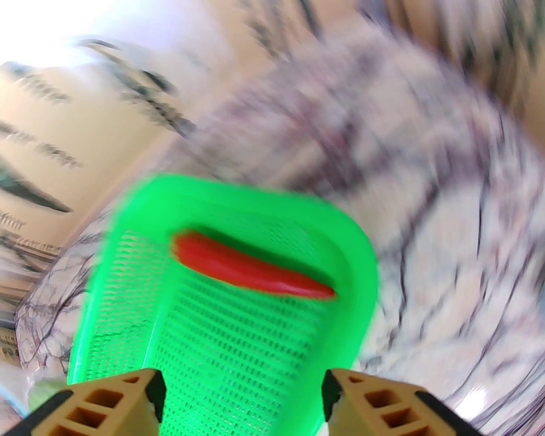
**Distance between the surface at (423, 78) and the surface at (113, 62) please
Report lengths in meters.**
0.406m

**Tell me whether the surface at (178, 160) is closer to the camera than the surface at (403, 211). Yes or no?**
no

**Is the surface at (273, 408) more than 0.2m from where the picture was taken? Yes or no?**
yes

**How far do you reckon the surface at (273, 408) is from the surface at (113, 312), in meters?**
0.202m

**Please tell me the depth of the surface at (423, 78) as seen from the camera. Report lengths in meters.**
0.271m

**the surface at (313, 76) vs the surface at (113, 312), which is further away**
the surface at (313, 76)

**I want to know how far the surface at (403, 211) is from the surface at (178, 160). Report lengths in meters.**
0.309m

